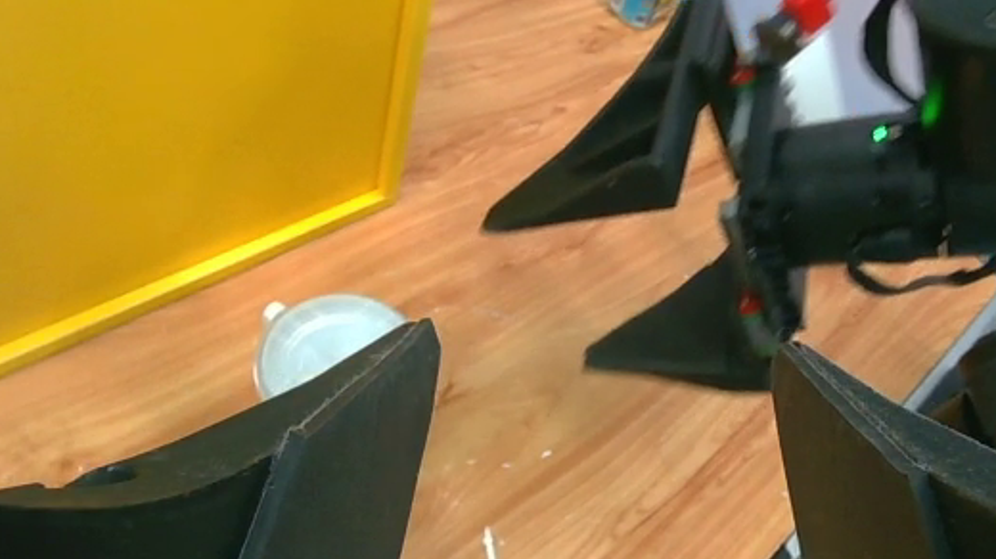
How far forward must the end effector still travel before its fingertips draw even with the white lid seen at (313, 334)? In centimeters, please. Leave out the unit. 8.6
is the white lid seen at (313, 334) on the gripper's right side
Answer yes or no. No.
